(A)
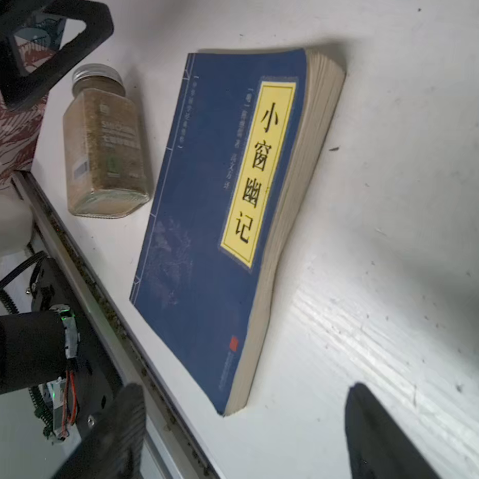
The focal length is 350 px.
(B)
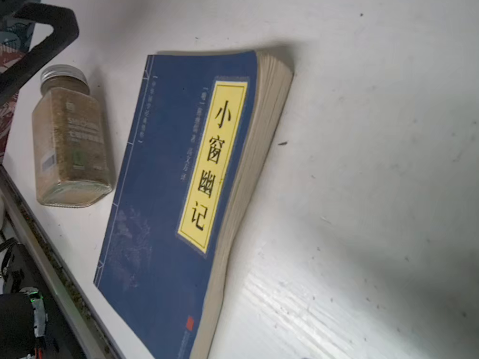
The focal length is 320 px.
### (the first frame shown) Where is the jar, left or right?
Left.

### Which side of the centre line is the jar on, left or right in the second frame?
Left.

